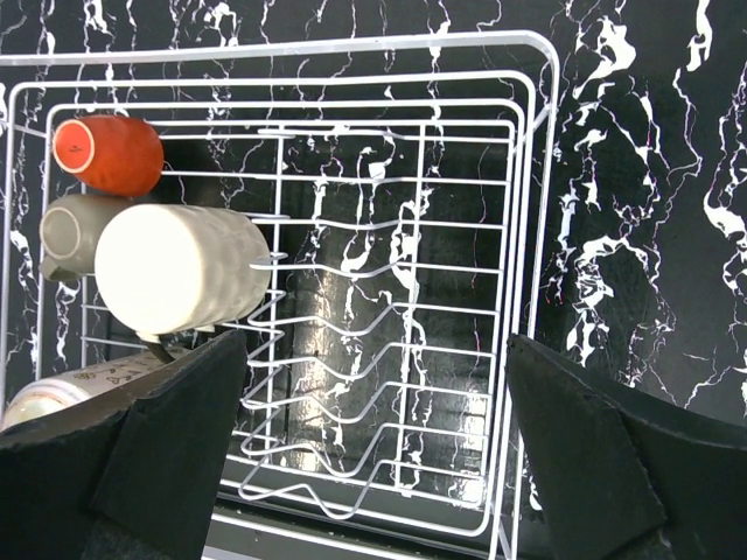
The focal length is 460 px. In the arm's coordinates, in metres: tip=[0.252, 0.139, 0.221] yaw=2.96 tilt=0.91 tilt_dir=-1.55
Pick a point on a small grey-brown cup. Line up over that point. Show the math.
Small grey-brown cup: at (72, 228)
Spot straight below the gripper: (445, 313)
Gap right in the picture ≈ -0.265 m
Gap up in the picture ≈ 0.067 m
Picture right, in the arm's axes = (cos(yaw), sin(yaw)) = (cos(2.96), sin(2.96)) = (-0.984, 0.181)
Picture up, in the arm's axes = (-sin(yaw), cos(yaw)) = (-0.181, -0.984)
Move = gap right × picture right + gap up × picture up = -0.265 × (-0.984, 0.181) + 0.067 × (-0.181, -0.984) = (0.249, -0.114) m
New position = tip + move = (0.252, 0.139) + (0.249, -0.114) = (0.501, 0.025) m
Length of the move = √(0.249² + (-0.114)²) = 0.274 m
Lined up to begin with (within 0.02 m)? 0.274 ≥ 0.02, so no
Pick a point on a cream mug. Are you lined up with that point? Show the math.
Cream mug: at (180, 270)
Spot straight below the gripper: (445, 313)
Gap right in the picture ≈ -0.146 m
Gap up in the picture ≈ 0.032 m
Picture right, in the arm's axes = (cos(yaw), sin(yaw)) = (cos(2.96), sin(2.96)) = (-0.984, 0.181)
Picture up, in the arm's axes = (-sin(yaw), cos(yaw)) = (-0.181, -0.984)
Move = gap right × picture right + gap up × picture up = -0.146 × (-0.984, 0.181) + 0.032 × (-0.181, -0.984) = (0.138, -0.058) m
New position = tip + move = (0.252, 0.139) + (0.138, -0.058) = (0.390, 0.081) m
Length of the move = √(0.138² + (-0.058)²) = 0.150 m
Lined up (within 0.02 m)? 0.150 ≥ 0.02, so no
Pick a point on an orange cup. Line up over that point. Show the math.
Orange cup: at (111, 154)
Spot straight below the gripper: (445, 313)
Gap right in the picture ≈ -0.234 m
Gap up in the picture ≈ 0.121 m
Picture right, in the arm's axes = (cos(yaw), sin(yaw)) = (cos(2.96), sin(2.96)) = (-0.984, 0.181)
Picture up, in the arm's axes = (-sin(yaw), cos(yaw)) = (-0.181, -0.984)
Move = gap right × picture right + gap up × picture up = -0.234 × (-0.984, 0.181) + 0.121 × (-0.181, -0.984) = (0.208, -0.161) m
New position = tip + move = (0.252, 0.139) + (0.208, -0.161) = (0.460, -0.022) m
Length of the move = √(0.208² + (-0.161)²) = 0.263 m
Lined up to begin with (within 0.02 m)? 0.263 ≥ 0.02, so no
